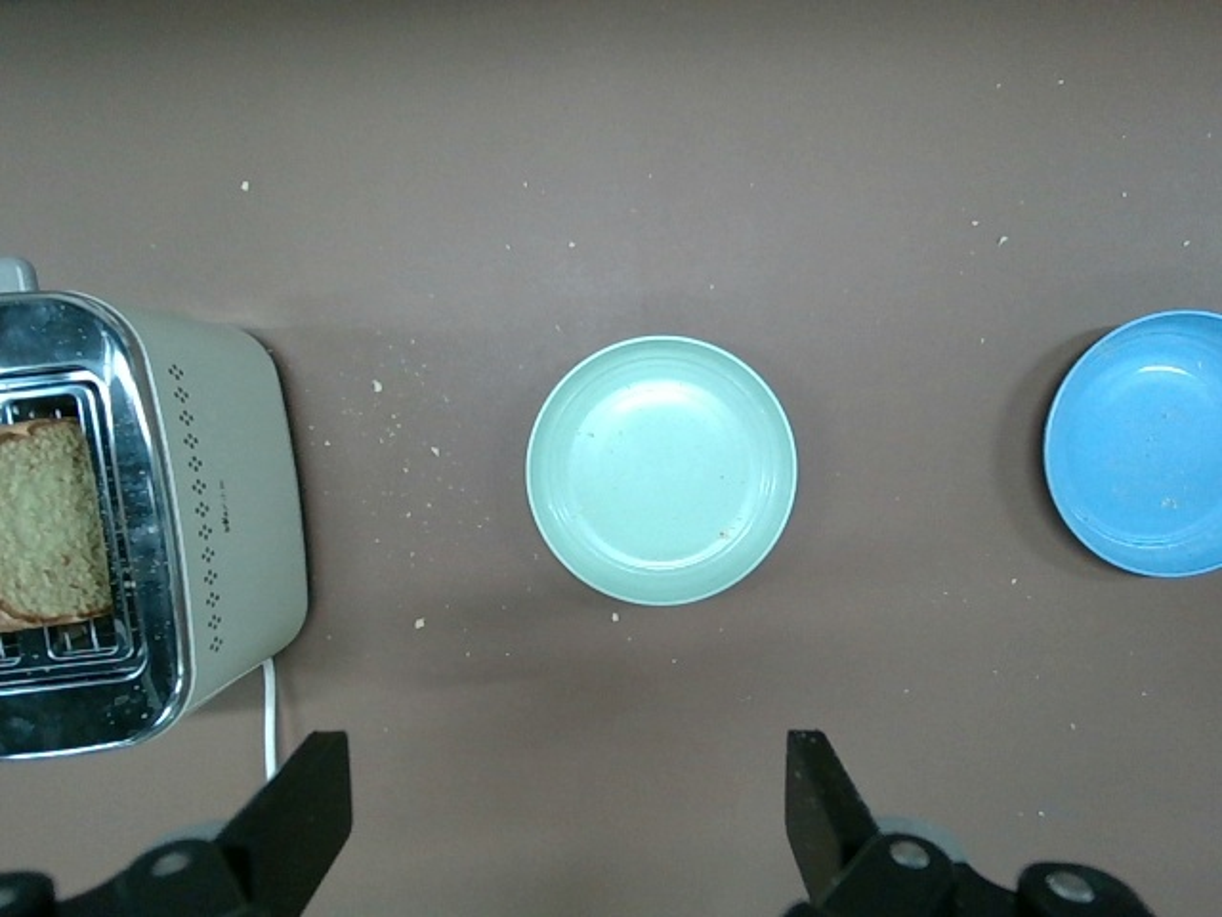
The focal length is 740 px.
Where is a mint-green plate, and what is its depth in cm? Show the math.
Position in the image: (659, 457)
Opposite edges: (527, 470), (795, 470)
Apparent size = 795 − 527 = 268 px
True size ≈ 19.6 cm
Distance = focal length × true size / apparent size = 740 × 19.6 / 268 = 54.1 cm
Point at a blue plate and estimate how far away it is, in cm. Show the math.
Position in the image: (1135, 419)
Opposite edges: (1133, 321), (1133, 570)
Apparent size = 570 − 321 = 249 px
True size ≈ 18.6 cm
Distance = focal length × true size / apparent size = 740 × 18.6 / 249 = 55.3 cm
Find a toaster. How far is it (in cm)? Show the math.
Position in the image: (176, 402)
Opposite edges: (153, 312), (153, 736)
Apparent size = 736 − 312 = 424 px
True size ≈ 23.6 cm
Distance = focal length × true size / apparent size = 740 × 23.6 / 424 = 41.2 cm
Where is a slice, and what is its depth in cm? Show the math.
Position in the image: (52, 545)
Opposite edges: (56, 419), (56, 623)
Apparent size = 623 − 419 = 204 px
True size ≈ 10.6 cm
Distance = focal length × true size / apparent size = 740 × 10.6 / 204 = 38.5 cm
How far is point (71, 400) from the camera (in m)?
0.38
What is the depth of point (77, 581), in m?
0.38
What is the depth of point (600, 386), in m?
0.55
